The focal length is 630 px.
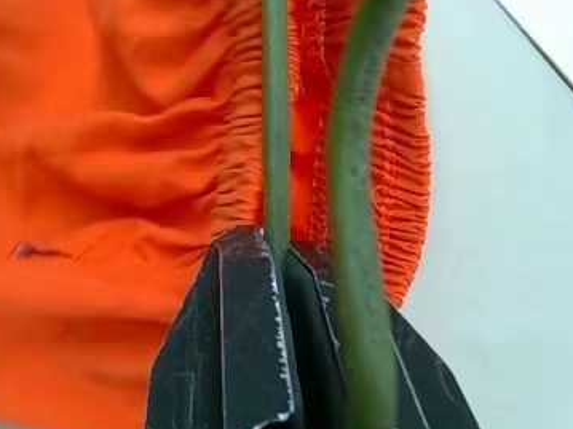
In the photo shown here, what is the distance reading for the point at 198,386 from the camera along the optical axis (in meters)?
0.062

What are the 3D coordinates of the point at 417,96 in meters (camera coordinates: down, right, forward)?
(-0.021, 0.023, 0.116)

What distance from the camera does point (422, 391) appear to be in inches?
2.52

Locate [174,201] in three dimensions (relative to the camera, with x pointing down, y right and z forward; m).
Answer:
(-0.003, -0.022, 0.124)

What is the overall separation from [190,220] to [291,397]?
6.8 centimetres

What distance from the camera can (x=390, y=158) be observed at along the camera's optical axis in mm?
115

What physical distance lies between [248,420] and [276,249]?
2.9 cm

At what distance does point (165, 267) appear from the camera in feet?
0.405

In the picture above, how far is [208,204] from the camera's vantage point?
121mm

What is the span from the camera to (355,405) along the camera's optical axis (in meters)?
0.061

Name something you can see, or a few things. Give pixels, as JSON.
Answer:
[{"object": "wire", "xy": [275, 26]}, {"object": "gathered waistband", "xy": [252, 120]}]

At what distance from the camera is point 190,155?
12.2 centimetres

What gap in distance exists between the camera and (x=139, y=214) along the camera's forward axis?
13.0 cm

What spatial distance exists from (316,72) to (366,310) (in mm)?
59
